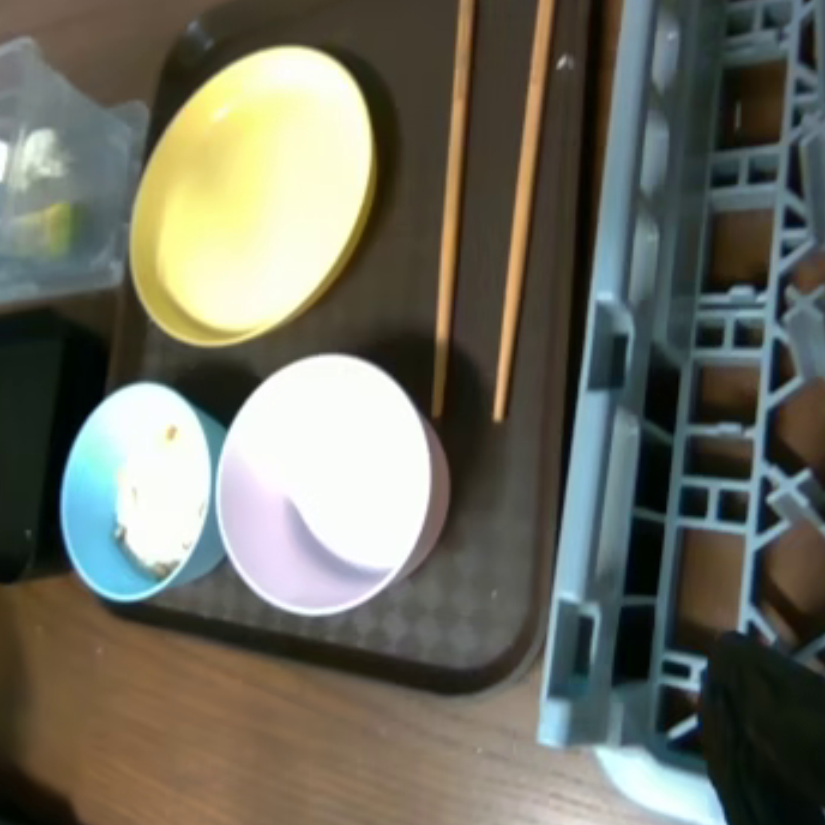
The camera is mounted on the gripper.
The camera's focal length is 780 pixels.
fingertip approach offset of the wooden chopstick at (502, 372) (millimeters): 265
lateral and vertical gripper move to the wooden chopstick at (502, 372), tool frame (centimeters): 8.6 right, then 5.8 down
